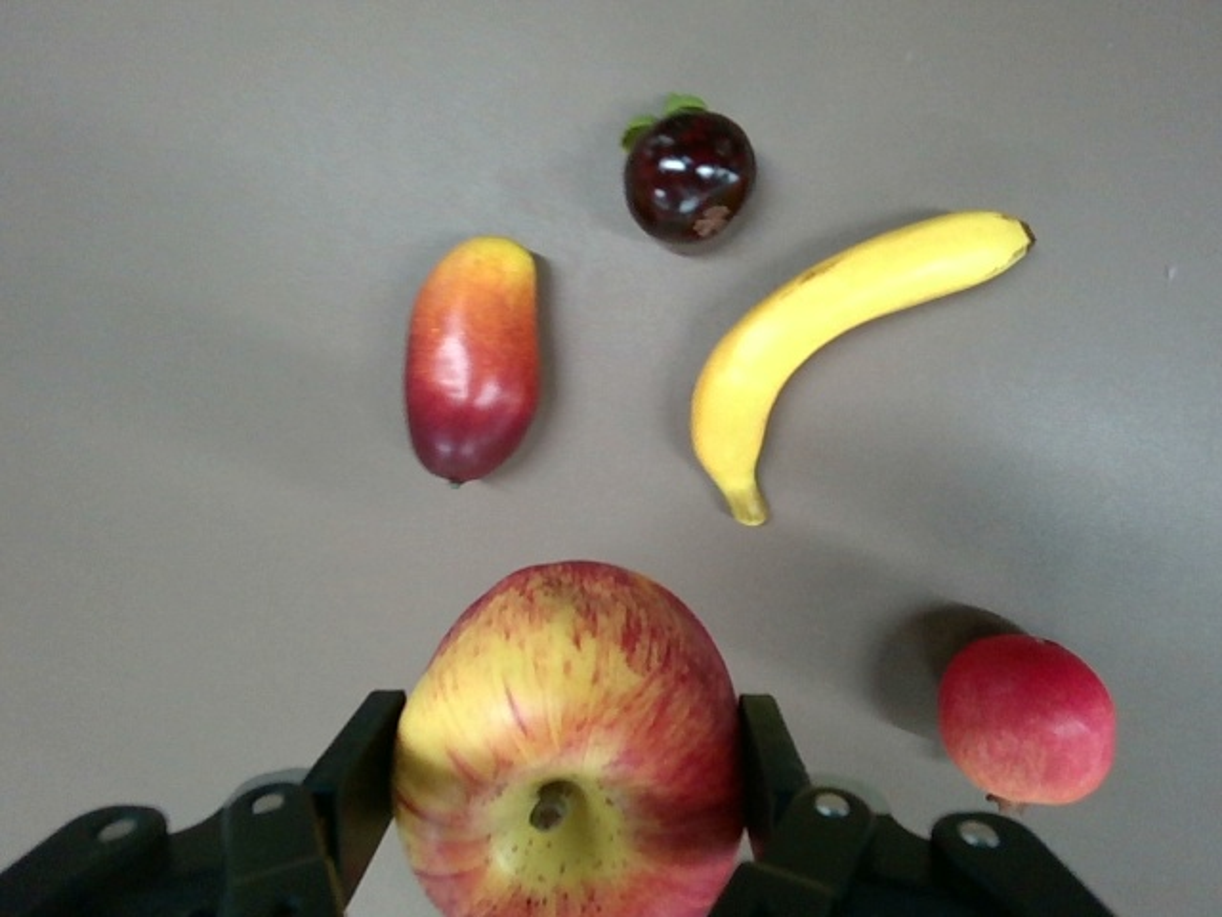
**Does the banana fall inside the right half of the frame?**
Yes.

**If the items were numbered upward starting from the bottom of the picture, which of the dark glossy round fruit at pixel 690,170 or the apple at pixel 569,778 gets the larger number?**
The dark glossy round fruit.

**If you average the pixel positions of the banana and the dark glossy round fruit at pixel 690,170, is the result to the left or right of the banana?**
Left.

